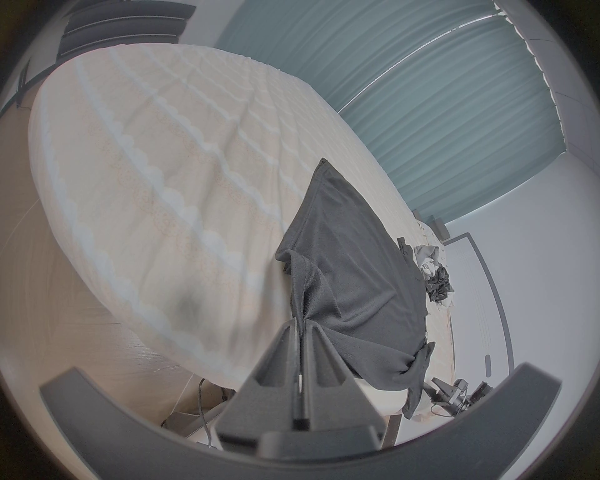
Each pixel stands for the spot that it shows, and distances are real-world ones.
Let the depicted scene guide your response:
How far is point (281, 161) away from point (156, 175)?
0.578 feet

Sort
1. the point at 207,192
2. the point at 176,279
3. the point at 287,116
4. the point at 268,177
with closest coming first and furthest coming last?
the point at 176,279, the point at 207,192, the point at 268,177, the point at 287,116

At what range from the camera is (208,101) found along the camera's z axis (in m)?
0.18

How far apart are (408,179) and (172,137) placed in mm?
1922

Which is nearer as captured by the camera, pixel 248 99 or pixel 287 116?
pixel 248 99

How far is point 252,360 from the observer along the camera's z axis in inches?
4.39

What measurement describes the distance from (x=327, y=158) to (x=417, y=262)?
638 mm

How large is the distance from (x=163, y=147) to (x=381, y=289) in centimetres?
36.0

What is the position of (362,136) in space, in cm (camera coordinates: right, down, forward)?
(61.6, -100.2, 133.7)

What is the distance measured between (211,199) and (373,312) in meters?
0.26

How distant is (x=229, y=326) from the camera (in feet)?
0.36

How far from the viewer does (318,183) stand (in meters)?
0.28

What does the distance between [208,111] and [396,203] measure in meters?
0.90

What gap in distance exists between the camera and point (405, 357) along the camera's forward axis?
231 millimetres

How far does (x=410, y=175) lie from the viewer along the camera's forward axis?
1.41 metres

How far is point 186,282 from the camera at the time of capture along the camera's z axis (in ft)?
0.33

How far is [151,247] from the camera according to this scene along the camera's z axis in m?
0.09

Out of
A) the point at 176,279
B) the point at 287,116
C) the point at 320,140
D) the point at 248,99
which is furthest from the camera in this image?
the point at 320,140

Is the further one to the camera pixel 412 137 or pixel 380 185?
pixel 412 137

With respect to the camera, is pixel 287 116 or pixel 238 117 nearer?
pixel 238 117

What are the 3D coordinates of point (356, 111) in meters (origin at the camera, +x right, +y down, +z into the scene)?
(0.526, -1.194, 1.199)

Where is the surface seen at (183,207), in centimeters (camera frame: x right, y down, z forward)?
(-9.7, -2.8, 11.7)

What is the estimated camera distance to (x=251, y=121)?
23.1 cm
